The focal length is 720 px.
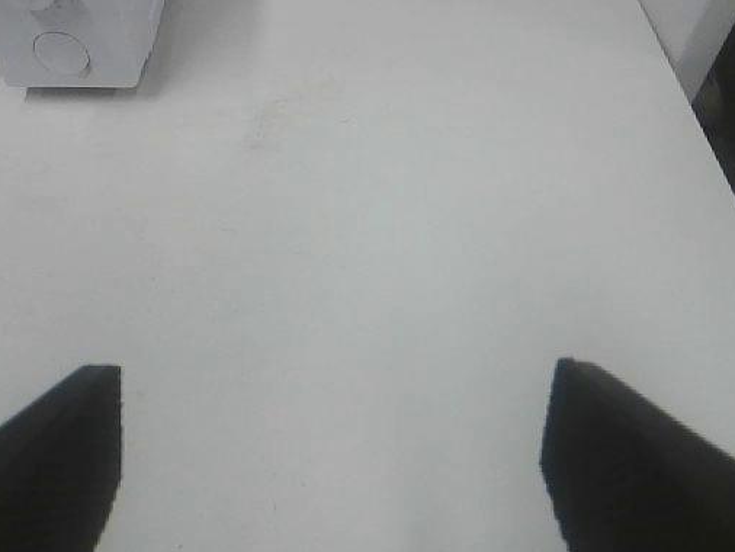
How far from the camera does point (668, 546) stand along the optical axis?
0.088 meters

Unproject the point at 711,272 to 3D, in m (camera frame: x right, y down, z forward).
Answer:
(0.202, -0.003, 0.441)

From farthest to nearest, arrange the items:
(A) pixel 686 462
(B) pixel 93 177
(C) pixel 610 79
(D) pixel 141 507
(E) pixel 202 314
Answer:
1. (C) pixel 610 79
2. (B) pixel 93 177
3. (E) pixel 202 314
4. (D) pixel 141 507
5. (A) pixel 686 462

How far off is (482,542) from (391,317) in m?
0.124

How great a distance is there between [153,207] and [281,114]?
11.8 cm

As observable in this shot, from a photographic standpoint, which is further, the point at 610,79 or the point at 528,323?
the point at 610,79

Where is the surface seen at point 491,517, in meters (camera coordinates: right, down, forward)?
(0.057, 0.110, 0.347)

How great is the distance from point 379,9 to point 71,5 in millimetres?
252

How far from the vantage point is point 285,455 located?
0.359 meters

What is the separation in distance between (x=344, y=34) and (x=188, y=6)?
0.134 metres

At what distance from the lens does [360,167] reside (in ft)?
1.569

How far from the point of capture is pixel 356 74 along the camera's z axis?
53.8 cm

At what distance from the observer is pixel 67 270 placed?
41.9cm

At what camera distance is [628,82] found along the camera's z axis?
545 millimetres

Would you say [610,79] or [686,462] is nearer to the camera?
[686,462]

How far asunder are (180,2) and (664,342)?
0.448 meters

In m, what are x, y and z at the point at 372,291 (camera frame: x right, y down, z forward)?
(0.003, 0.009, 0.419)

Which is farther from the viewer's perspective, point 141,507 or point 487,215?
point 487,215

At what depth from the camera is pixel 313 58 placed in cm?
54.8

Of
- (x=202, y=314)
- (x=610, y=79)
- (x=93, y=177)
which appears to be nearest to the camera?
(x=202, y=314)

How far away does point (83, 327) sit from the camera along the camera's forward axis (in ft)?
1.305

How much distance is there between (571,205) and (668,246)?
2.40 inches

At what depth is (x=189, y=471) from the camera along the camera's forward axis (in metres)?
0.353
